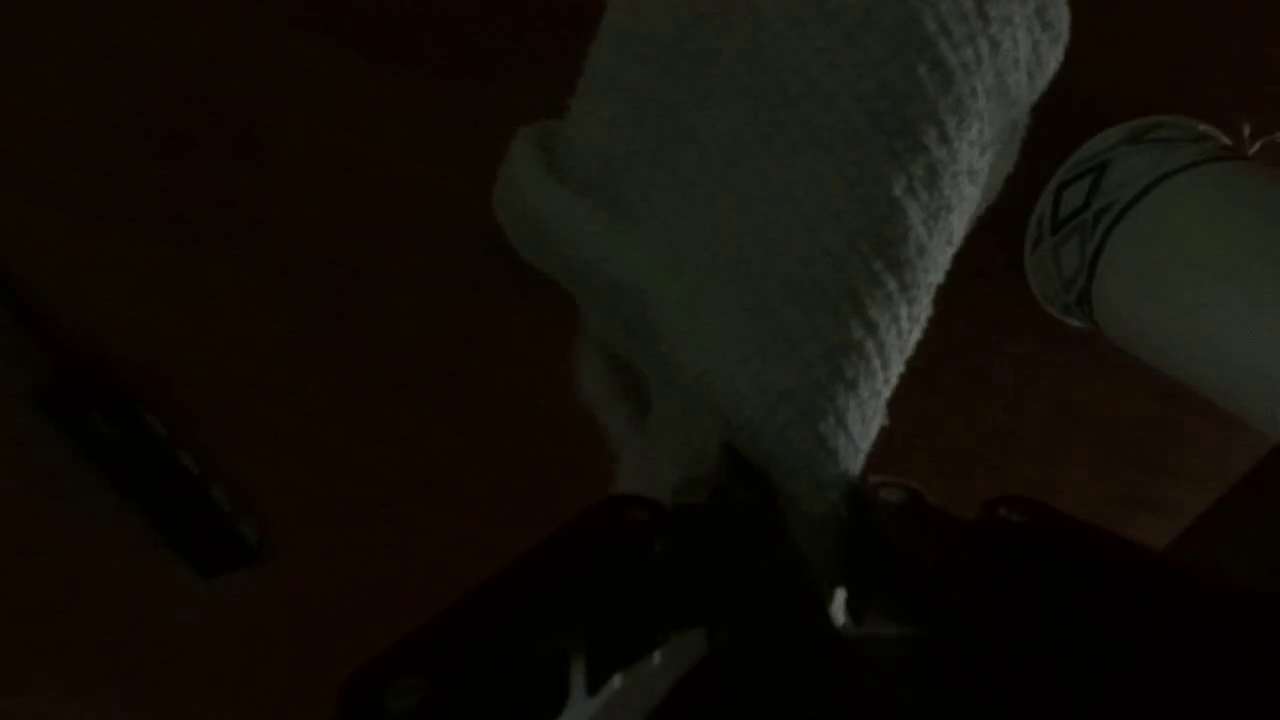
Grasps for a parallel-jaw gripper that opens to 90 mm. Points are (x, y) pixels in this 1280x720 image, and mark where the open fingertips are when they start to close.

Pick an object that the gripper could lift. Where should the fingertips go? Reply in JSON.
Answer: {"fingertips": [[106, 499], [220, 452]]}

